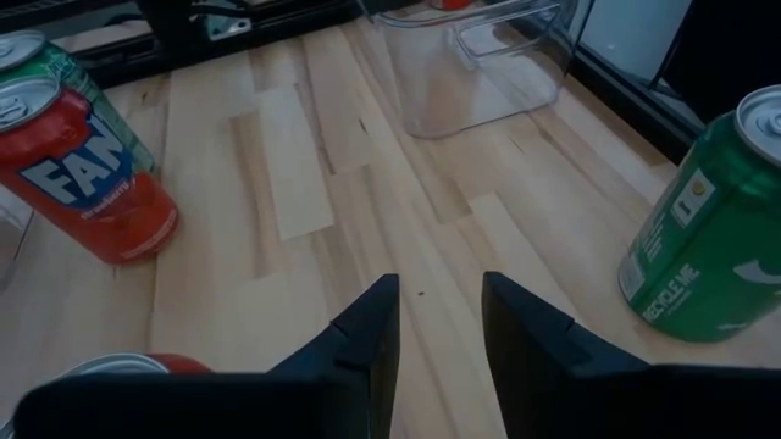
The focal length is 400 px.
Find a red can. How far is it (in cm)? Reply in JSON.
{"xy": [68, 172], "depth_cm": 22.4}
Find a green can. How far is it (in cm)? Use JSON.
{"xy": [701, 266], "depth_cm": 16.7}
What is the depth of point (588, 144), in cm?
31.3
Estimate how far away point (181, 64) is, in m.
0.47
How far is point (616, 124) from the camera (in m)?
0.32
